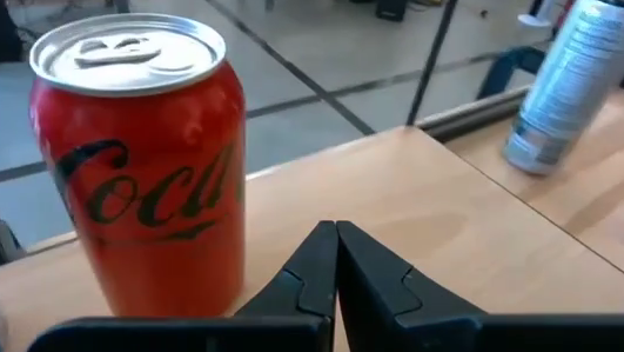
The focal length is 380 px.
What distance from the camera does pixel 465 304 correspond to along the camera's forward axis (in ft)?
0.205

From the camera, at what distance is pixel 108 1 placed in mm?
2704

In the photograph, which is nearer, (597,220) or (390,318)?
(390,318)

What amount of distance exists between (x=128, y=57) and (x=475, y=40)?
3527mm

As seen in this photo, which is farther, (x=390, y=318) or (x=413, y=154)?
(x=413, y=154)

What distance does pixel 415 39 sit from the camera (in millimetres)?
3037

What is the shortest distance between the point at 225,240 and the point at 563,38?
1.059ft

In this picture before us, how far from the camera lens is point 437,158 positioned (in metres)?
0.297

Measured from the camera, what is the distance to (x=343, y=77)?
2417 mm

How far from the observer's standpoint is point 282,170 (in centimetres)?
26.7

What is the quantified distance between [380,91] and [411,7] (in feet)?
6.007

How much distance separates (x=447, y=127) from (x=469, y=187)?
0.133 metres

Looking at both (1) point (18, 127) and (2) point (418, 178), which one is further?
(1) point (18, 127)

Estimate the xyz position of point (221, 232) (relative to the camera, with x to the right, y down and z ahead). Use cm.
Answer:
(-3.4, 2.1, 14.1)

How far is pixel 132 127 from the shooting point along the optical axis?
3.92 inches

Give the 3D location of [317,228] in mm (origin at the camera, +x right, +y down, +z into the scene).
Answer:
(1, 14, 100)

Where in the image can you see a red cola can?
(141, 159)

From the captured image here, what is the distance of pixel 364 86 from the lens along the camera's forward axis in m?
2.359
